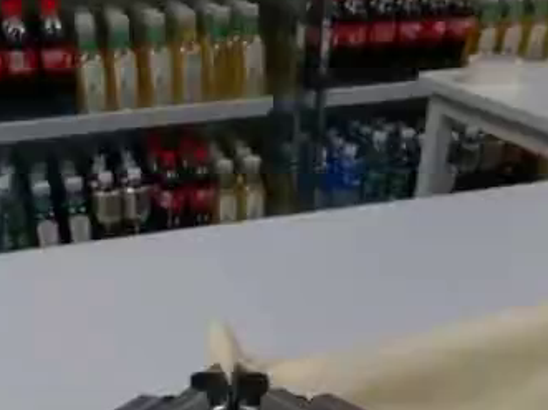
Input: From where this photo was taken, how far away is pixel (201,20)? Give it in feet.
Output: 4.0
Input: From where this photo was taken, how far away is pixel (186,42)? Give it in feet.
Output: 3.9
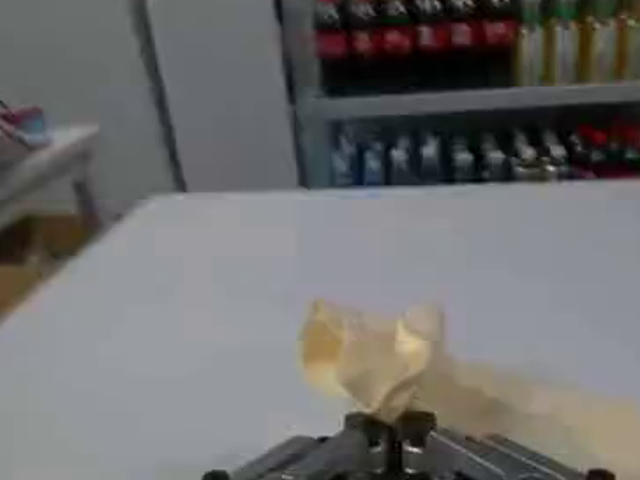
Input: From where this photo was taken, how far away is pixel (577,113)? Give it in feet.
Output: 4.8
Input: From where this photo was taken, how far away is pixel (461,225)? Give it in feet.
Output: 1.8
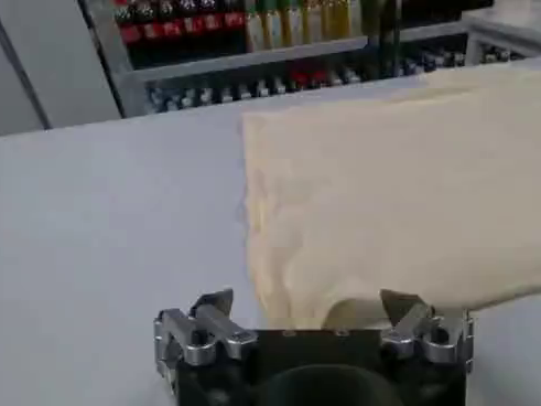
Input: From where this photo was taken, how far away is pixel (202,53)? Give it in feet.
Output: 4.3
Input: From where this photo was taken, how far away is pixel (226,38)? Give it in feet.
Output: 4.3
